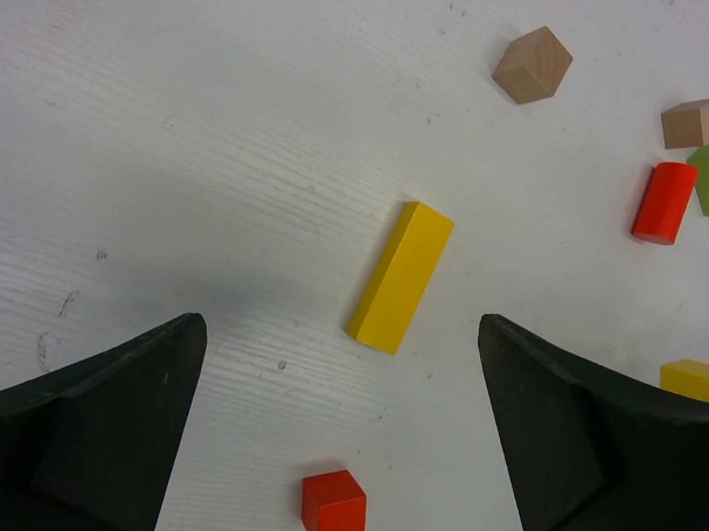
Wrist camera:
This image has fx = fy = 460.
Estimate depth: the spot at x=527, y=245.
=> 10.6 in
What's the distance from my viewpoint to the spot at x=707, y=5?
=> 11.9 in
Please compare the spot at x=255, y=81 and the spot at x=146, y=410 and say which is nearer to the camera.
=> the spot at x=146, y=410
What depth would a depth sensor at the camera report for the spot at x=450, y=393?
=> 10.3 in
I'd like to know the distance between the spot at x=450, y=393 and the spot at x=91, y=152.
=> 8.4 in
Estimate depth: the spot at x=154, y=446.
=> 4.5 in
From this vantage point, how far off is the spot at x=91, y=152?
=> 7.0 in
